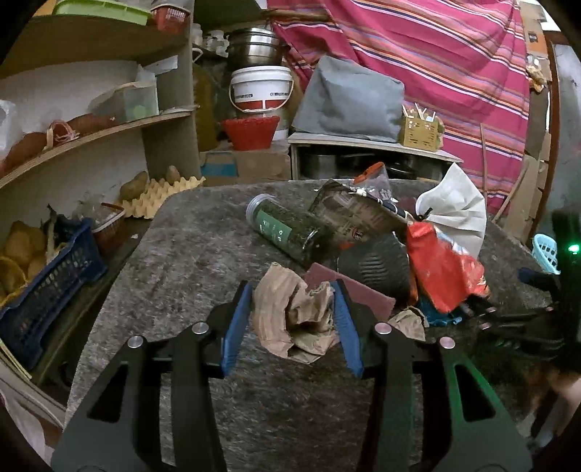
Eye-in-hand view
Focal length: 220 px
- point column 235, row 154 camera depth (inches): 30.2
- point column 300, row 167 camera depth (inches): 37.7
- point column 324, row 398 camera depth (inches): 5.5
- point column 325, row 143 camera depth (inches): 31.3
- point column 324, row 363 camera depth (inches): 6.5
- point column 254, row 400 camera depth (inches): 5.4
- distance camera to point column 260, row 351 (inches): 7.0
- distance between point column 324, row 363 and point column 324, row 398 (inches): 1.3
